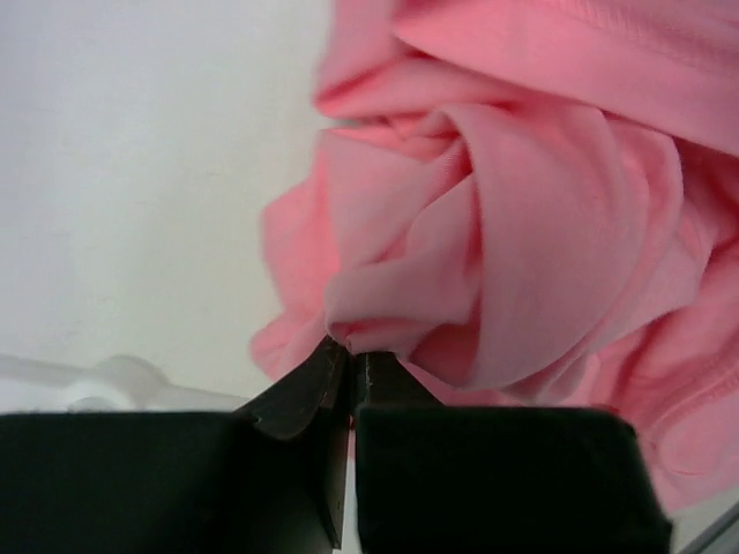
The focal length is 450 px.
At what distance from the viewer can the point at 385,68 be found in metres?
0.16

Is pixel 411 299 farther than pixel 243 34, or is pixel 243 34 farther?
pixel 243 34

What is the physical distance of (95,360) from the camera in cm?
26.6

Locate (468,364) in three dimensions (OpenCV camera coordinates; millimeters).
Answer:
(27, 23, 126)

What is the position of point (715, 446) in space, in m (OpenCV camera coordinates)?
(0.118, 0.056, 0.153)

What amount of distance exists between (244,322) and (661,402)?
0.19 m

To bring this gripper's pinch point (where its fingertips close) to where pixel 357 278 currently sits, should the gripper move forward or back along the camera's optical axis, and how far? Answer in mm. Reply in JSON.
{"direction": "back", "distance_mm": 24}

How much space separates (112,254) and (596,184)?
23.4 centimetres

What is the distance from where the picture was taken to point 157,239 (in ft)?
0.76

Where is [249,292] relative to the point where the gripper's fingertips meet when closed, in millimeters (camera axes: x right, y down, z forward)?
(-57, -12, 81)

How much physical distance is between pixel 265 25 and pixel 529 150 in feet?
0.44

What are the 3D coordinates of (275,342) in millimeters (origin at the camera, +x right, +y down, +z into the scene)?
(-49, 30, 226)

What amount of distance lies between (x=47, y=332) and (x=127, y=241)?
0.292 ft

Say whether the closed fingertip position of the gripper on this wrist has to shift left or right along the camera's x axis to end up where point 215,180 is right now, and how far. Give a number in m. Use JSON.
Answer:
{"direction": "left", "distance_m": 0.069}

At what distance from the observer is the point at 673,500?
164mm

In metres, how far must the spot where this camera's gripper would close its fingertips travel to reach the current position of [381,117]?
0.09

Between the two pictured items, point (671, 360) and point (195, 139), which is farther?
point (195, 139)

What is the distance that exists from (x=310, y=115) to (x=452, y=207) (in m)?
0.10

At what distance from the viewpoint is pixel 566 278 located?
0.381ft

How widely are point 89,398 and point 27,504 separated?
251 millimetres

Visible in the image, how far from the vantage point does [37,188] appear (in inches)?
9.34

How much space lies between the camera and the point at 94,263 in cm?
24.5

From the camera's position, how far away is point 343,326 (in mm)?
126

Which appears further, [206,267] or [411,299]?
[206,267]

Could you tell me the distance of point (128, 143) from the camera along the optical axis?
8.60 inches

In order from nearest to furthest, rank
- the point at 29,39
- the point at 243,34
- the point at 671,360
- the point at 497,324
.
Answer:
the point at 497,324 < the point at 671,360 < the point at 243,34 < the point at 29,39

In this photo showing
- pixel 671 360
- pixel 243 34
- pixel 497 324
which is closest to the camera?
pixel 497 324
